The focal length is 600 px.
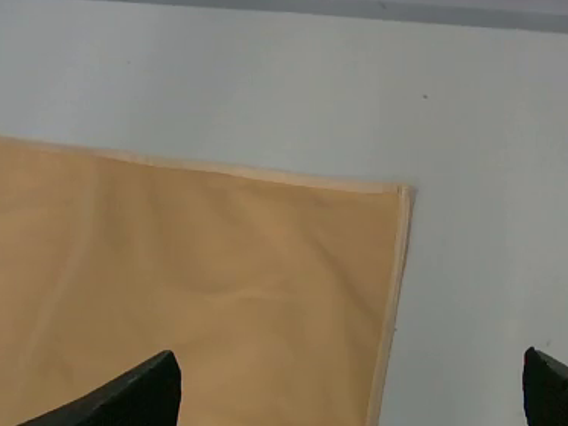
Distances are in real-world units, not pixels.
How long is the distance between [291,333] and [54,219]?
0.713 ft

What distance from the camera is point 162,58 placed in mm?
553

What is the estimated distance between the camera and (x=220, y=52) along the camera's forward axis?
544mm

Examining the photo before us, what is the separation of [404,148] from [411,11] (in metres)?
0.144

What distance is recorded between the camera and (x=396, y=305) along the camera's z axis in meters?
0.405

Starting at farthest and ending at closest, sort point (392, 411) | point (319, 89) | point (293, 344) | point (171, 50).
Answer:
point (171, 50) → point (319, 89) → point (293, 344) → point (392, 411)

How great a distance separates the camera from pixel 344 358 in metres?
0.394

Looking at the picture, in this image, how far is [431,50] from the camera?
503 millimetres

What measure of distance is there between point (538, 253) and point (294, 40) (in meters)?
0.278

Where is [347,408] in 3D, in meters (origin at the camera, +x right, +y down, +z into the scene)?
(0.042, 0.128, 0.379)

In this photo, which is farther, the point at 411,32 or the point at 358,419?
the point at 411,32

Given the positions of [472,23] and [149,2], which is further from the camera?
[149,2]

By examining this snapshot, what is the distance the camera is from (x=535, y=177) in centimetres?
43.1

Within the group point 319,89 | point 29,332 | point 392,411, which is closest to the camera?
point 392,411

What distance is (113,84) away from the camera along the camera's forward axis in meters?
0.550

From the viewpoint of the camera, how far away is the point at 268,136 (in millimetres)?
493

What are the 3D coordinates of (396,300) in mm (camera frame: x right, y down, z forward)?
(79, 61, 407)

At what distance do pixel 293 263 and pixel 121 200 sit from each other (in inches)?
5.99

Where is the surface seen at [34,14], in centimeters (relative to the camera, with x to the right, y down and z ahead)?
(-23.2, -18.5, 61.0)

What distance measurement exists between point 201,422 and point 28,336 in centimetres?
15.0

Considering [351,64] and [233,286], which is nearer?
[233,286]

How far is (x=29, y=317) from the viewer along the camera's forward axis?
18.00 inches

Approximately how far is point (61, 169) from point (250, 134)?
0.517ft
